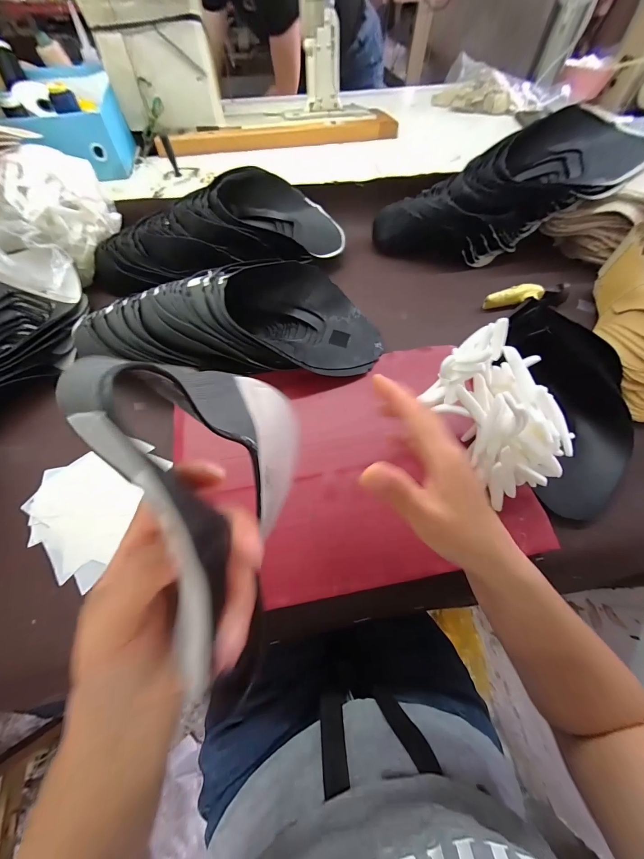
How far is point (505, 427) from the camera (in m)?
0.271
